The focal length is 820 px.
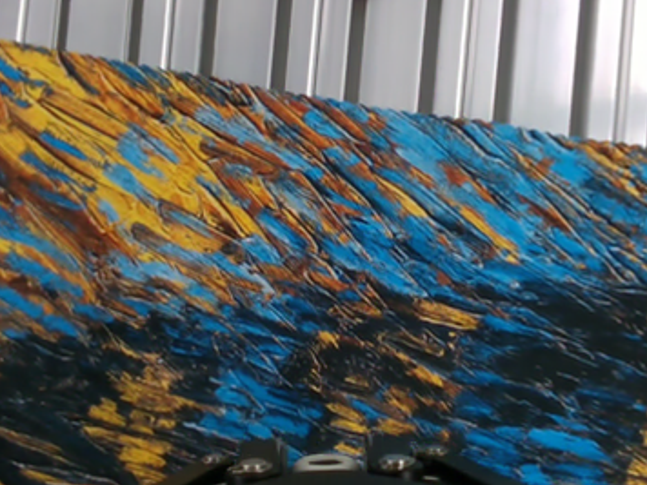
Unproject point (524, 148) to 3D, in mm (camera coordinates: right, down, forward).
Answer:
(108, -51, 440)

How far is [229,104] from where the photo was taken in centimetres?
44.3

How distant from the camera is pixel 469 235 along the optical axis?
440 mm

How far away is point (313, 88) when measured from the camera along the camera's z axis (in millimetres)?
449

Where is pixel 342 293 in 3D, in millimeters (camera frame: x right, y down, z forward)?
(10, 27, 439)

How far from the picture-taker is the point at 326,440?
1.427ft

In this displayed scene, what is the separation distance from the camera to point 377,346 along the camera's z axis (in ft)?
1.434

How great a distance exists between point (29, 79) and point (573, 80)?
0.296 metres

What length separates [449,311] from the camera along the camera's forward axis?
0.438 m

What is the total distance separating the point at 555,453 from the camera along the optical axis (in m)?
0.430

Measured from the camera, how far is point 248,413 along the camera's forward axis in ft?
1.433

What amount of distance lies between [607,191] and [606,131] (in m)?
0.033

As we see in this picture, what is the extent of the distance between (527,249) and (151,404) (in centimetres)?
21.7

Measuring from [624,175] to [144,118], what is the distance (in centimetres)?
26.0

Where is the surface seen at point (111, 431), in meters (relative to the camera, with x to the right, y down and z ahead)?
(-0.112, 0.100, 0.438)

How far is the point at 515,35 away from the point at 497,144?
61 millimetres

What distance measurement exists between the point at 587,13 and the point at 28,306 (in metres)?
0.341

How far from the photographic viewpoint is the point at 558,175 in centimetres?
44.0
